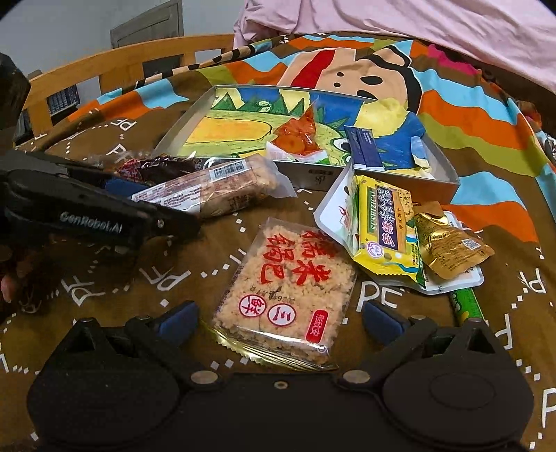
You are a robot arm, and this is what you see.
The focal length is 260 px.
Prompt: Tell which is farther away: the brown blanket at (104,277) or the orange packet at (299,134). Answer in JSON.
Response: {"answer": "orange packet"}

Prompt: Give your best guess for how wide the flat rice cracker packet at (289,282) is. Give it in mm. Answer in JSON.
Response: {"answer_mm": 73}

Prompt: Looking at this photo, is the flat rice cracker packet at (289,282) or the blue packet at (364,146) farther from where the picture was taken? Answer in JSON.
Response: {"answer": "blue packet"}

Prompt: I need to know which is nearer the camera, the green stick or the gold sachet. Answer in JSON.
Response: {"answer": "green stick"}

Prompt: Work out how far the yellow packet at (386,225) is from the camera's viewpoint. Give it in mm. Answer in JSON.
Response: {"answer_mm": 185}

